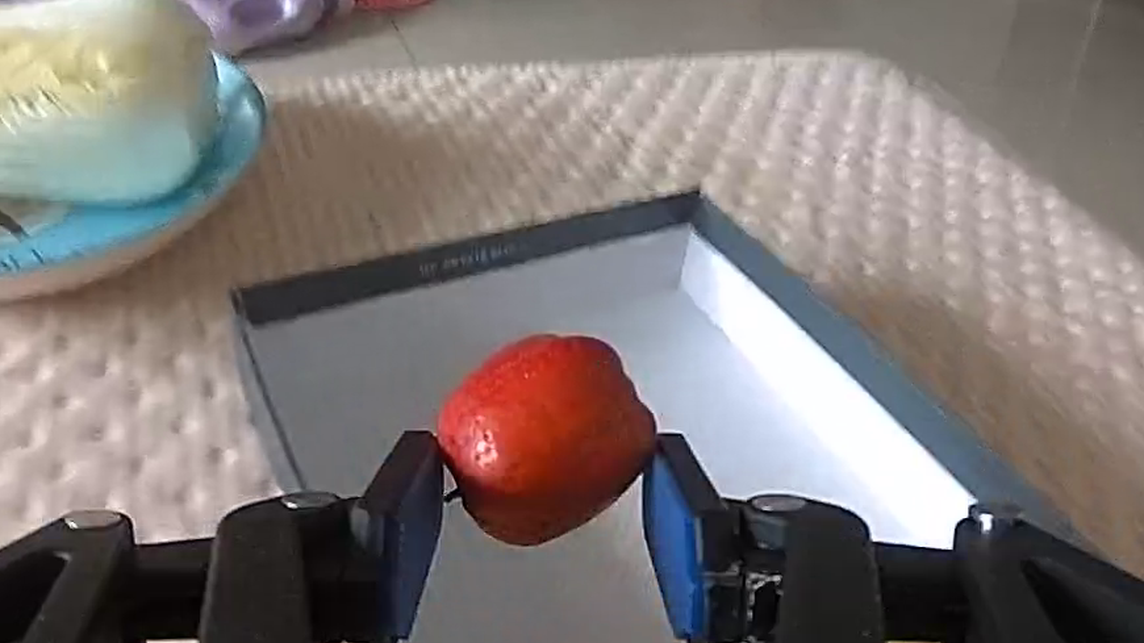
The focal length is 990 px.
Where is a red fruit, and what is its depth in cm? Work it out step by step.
Location: (543, 438)
Endpoints: (457, 484), (632, 384)
Size in the image = √((632 - 457)² + (484 - 384)²) = 202 px
True size ≈ 3.0 cm
Depth = focal length · true size / size in the image = 990 · 3.0 / 202 = 14.7 cm
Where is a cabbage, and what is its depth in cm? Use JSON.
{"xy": [83, 94], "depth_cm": 33.0}
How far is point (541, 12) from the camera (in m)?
1.961
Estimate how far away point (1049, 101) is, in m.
1.959
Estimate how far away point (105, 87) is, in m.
0.333
